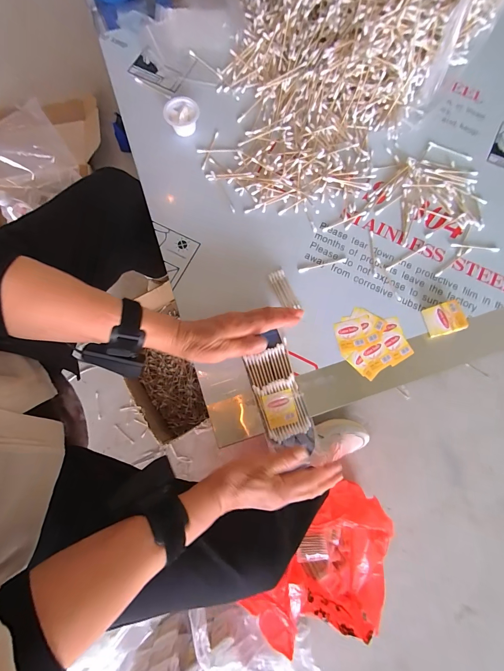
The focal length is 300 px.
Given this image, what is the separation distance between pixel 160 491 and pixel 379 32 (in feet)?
2.113

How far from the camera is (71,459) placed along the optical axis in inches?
14.90

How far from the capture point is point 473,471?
82.8 cm

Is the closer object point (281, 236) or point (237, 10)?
point (281, 236)

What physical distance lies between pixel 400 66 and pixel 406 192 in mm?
169

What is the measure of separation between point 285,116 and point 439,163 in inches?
10.19

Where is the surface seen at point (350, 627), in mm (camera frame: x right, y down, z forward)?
(201, 598, 618)

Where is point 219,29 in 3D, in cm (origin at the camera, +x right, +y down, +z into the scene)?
(-5.5, -51.5, 50.7)

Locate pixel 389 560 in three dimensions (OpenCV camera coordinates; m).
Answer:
(0.349, 0.569, 0.765)

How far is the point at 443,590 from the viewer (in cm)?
75.1

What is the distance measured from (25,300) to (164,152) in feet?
1.112

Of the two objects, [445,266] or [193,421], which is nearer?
[445,266]

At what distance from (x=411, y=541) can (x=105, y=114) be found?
152.7 cm

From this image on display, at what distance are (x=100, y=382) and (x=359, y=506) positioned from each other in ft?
2.332

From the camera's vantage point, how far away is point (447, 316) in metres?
0.414

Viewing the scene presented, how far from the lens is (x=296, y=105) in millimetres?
501

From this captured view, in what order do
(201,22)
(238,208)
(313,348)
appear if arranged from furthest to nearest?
(201,22) → (238,208) → (313,348)

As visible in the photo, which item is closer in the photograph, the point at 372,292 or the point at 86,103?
the point at 372,292

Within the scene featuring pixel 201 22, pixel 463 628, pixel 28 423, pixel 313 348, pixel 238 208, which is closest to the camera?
pixel 28 423

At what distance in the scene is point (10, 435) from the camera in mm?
275

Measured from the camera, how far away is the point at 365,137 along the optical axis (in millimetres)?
491

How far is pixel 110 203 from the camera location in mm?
507

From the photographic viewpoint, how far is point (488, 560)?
79.1 centimetres
